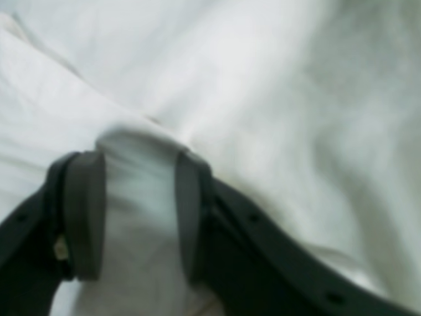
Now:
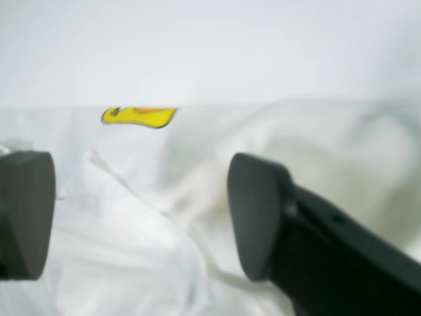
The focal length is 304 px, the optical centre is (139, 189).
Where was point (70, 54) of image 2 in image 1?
out of view
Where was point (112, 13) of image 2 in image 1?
out of view
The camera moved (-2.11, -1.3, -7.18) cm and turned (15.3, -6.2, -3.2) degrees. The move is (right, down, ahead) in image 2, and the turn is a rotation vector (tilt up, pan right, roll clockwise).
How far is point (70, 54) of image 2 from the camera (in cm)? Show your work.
Match in image 1: out of view, so can't triangulate
Estimated depth ≈ 29.0 cm
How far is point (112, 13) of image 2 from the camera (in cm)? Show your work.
Match in image 1: out of view, so can't triangulate
Estimated depth ≈ 26.8 cm
